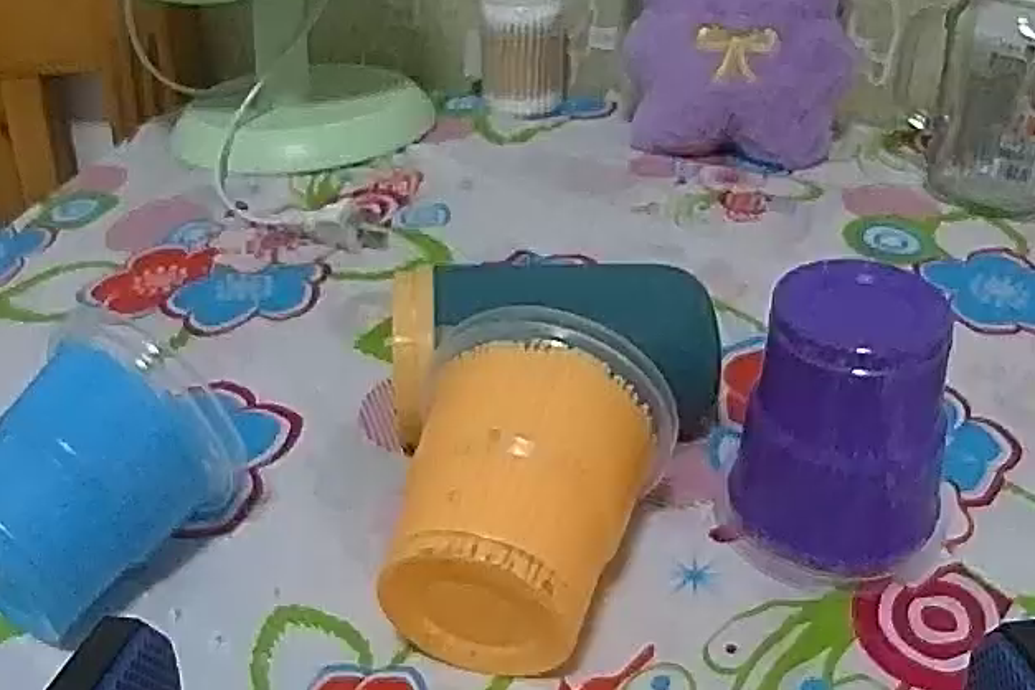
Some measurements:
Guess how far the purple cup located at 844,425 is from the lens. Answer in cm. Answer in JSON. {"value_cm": 27.1}
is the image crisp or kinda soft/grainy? soft and grainy
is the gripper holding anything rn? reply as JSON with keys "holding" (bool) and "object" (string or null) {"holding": false, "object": null}
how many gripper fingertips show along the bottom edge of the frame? two
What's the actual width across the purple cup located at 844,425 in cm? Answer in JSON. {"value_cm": 5.9}
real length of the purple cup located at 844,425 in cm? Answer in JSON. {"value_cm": 9.1}
